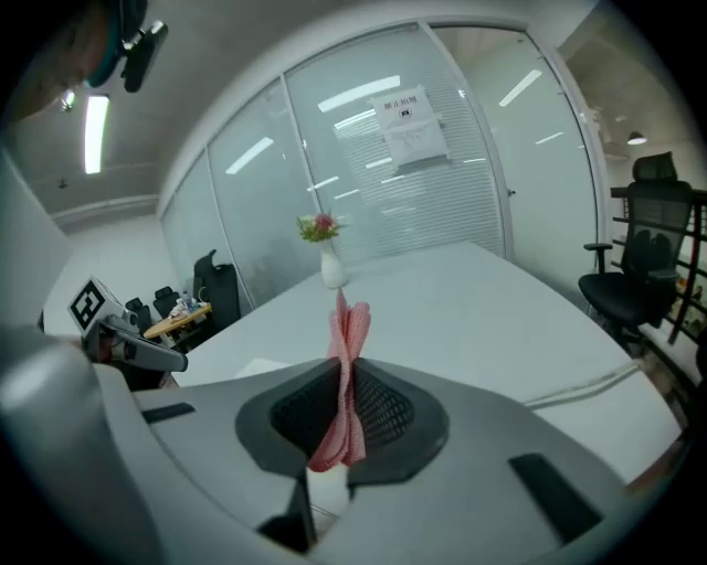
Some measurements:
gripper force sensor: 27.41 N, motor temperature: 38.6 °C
### depth of the cloth seen at (345, 375)
(Unit: millimetres)
97 millimeters

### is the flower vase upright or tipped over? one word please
upright

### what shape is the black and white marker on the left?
it's square.

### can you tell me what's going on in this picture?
a gripper is holding a pink cloth over a white table in an office with glass walls, with a vase of flowers further back.

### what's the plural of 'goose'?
it's 'geese'

### Is the camera more than 700 millimeters away from the spot at pixel (435, 211)? Write 1 for yes and 0 for no.
1

### Is the spot at pixel (366, 259) further away from the camera than the spot at pixel (222, 358)? Write 1 for yes and 0 for no.
1

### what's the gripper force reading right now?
the gripper force is 27.41 N.

